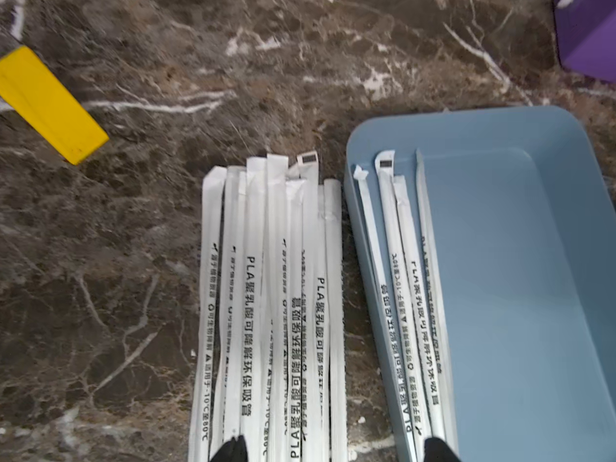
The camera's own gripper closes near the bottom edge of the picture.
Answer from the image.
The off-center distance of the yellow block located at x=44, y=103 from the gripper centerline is 0.173 meters to the left.
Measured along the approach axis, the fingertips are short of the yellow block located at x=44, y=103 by 0.158 meters.
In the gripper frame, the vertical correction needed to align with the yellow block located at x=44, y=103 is 0.080 meters up.
